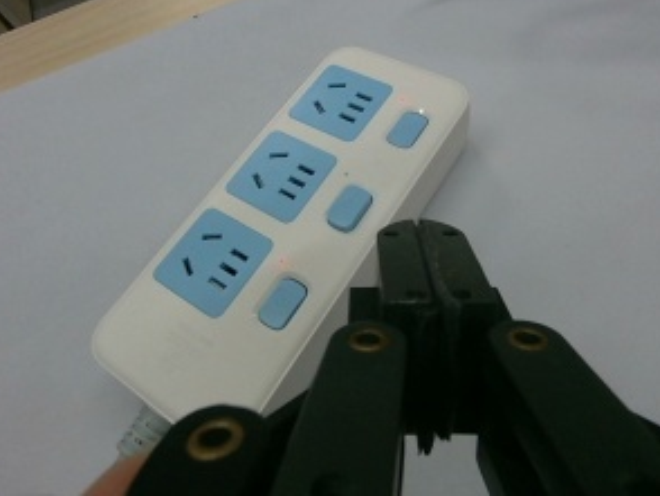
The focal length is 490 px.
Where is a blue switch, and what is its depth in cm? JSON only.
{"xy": [283, 304], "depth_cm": 16.6}
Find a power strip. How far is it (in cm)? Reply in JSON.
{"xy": [214, 333], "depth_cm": 16.4}
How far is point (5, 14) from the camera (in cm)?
138.0
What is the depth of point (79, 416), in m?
0.185
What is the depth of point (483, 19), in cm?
26.4
